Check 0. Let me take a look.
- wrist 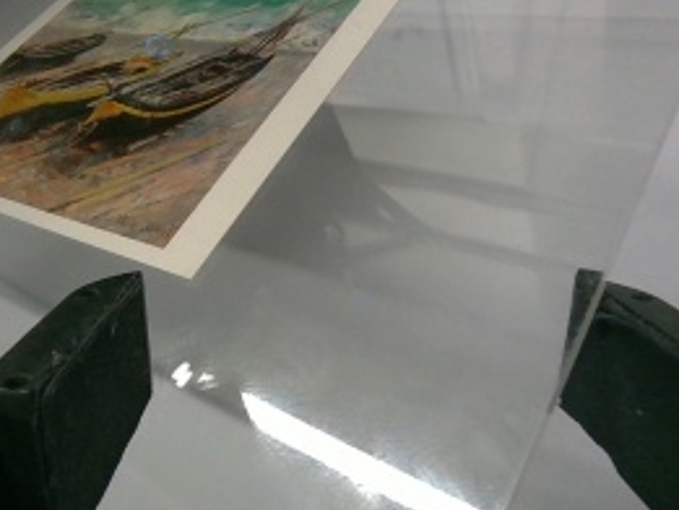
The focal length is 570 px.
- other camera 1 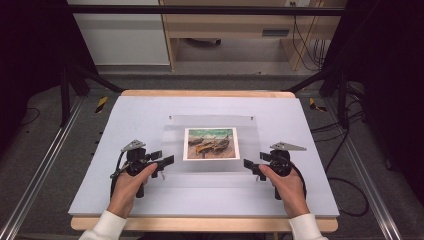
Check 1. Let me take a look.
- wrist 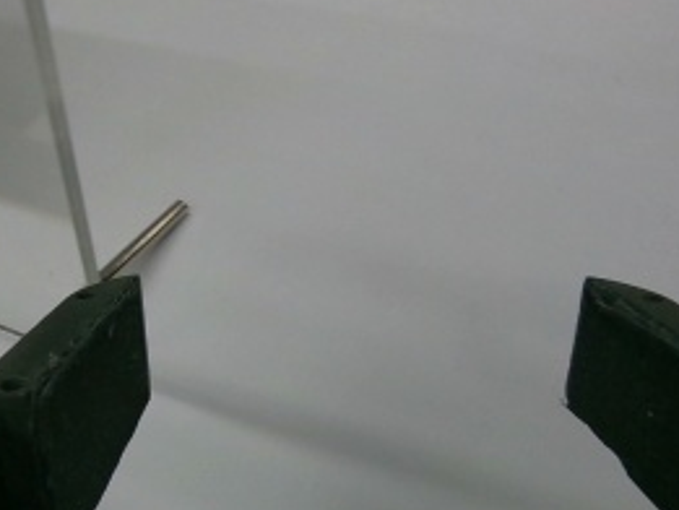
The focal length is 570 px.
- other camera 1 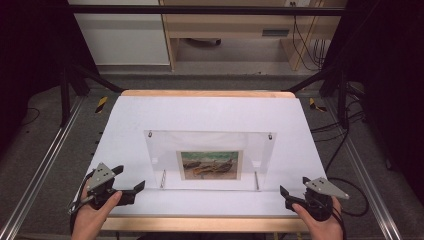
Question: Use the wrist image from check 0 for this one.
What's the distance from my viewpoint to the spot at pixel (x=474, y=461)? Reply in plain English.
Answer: It's about 0.138 m away.

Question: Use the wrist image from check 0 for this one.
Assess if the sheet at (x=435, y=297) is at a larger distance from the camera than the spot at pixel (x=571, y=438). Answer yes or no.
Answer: Yes.

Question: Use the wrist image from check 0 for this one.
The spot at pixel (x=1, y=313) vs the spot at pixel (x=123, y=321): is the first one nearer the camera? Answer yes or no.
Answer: No.

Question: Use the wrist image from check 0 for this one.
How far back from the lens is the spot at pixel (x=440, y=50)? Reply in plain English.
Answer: 0.247 m from the camera.

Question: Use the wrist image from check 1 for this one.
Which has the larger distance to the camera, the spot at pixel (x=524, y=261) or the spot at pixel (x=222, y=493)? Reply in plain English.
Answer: The spot at pixel (x=524, y=261) sits farther back.

